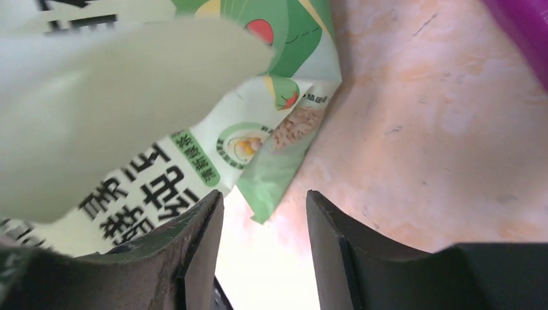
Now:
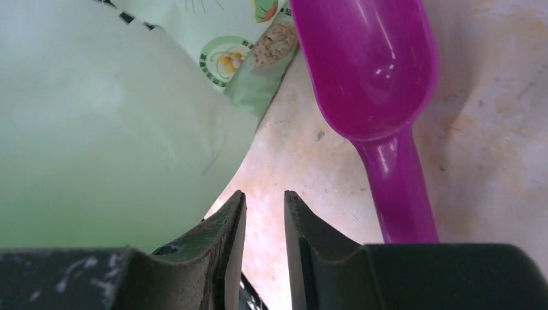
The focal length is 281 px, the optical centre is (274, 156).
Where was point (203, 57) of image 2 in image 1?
[220, 141]
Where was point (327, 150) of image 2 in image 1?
hidden
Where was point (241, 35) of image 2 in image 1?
[260, 122]
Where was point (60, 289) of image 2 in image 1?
on the gripper
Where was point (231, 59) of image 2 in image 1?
[249, 142]
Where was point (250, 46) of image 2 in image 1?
[269, 131]
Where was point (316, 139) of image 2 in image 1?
hidden
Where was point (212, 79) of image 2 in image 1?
[230, 161]
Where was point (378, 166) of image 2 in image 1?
hidden
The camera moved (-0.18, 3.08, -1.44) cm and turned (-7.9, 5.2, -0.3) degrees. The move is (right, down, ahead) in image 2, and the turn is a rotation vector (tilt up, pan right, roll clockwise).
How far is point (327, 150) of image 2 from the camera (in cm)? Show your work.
Match in image 1: hidden, so can't triangulate
Estimated depth ≈ 20.0 cm
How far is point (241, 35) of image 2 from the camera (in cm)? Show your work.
Match in image 1: (260, 122)
Lens distortion: small
With the camera's turn undone = (260, 122) rotated by (7.9, -5.2, 0.3) degrees = (234, 81)
Shift in y = 81 - 35 = 46 px
Pixels from centre = 81 - 156 = -75 px
Depth = (focal length * move down - pixels from centre * move ahead) / shift = (281 * 3.08 - (-75) * (-1.44)) / 46 = (865.48 - 108) / 46 = 757.48 / 46 = 16.5 cm
